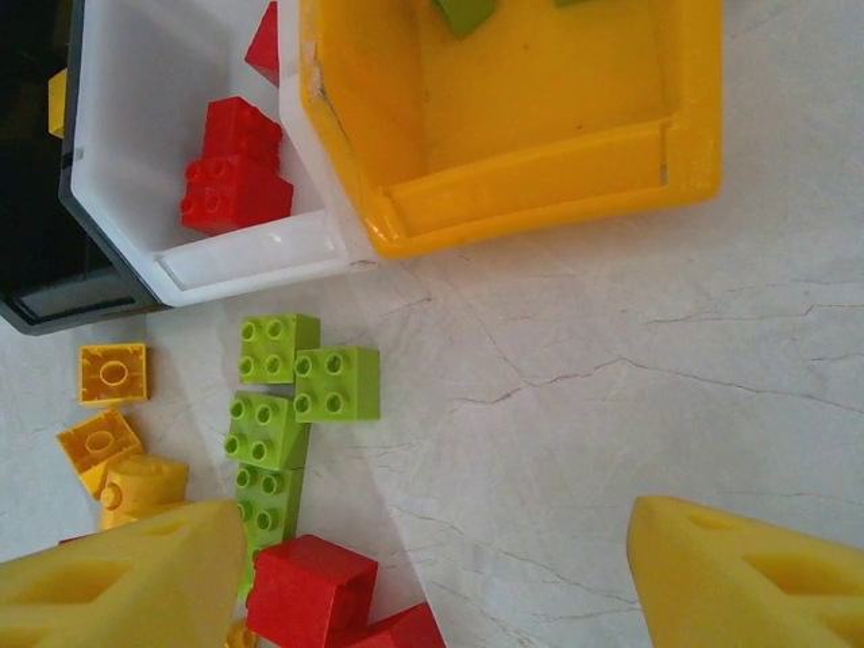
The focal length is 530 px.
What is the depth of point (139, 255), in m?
0.239
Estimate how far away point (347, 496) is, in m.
0.235
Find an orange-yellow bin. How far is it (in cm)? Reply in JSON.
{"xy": [571, 114], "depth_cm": 21.2}
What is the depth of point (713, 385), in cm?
18.0
